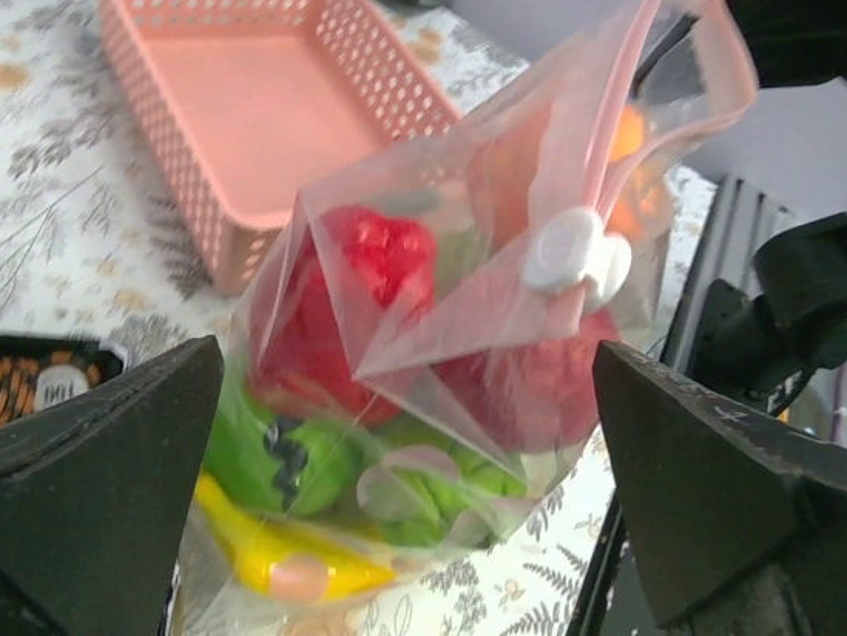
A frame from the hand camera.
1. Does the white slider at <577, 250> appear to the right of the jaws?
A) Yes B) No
A
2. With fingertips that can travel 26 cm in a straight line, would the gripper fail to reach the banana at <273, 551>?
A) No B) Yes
A
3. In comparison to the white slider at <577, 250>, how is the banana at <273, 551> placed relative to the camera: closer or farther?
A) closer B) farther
B
